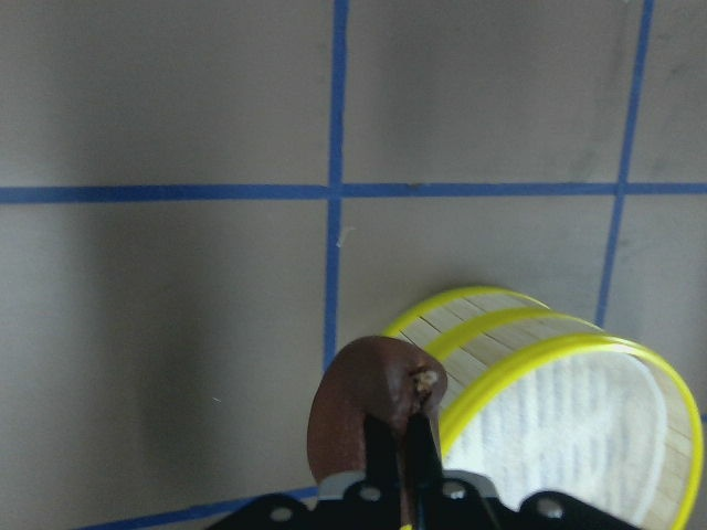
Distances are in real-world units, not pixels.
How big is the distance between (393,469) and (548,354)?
0.189m

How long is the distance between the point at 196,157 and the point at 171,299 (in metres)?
0.095

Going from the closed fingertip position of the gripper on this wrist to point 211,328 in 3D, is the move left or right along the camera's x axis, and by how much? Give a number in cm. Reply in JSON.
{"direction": "left", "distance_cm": 11.2}

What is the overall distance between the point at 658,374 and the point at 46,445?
15.67 inches

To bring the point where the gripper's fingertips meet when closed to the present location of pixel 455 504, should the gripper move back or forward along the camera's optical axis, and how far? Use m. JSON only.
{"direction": "back", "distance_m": 0.052}

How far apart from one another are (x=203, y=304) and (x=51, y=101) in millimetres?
150

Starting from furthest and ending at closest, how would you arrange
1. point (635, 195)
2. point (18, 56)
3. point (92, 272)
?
point (635, 195) > point (92, 272) > point (18, 56)

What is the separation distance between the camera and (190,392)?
357 millimetres

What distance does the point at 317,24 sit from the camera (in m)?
0.324

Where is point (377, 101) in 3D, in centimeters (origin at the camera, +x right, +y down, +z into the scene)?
(1.3, -11.1, 34.6)

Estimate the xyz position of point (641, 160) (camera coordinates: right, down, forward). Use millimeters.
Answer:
(234, -86, 422)

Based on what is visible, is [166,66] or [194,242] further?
[194,242]

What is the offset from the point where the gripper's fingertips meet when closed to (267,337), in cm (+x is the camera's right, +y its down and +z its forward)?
(-7.6, -0.6, 20.4)

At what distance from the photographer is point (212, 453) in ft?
1.223

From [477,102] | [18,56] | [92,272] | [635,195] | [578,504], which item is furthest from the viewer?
[635,195]

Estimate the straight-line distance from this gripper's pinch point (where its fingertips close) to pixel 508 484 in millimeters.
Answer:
224

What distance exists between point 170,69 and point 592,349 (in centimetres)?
29.9

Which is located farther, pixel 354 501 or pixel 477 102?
pixel 477 102

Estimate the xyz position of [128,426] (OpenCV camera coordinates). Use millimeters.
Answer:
(-157, 112, 350)

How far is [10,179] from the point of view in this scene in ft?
0.967

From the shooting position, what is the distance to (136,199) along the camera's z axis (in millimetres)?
317

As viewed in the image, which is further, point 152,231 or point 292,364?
point 292,364

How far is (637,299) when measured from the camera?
457 mm

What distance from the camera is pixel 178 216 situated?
327mm

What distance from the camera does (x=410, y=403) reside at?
0.148 metres

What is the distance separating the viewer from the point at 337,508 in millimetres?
112

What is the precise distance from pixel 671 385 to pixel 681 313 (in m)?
0.188
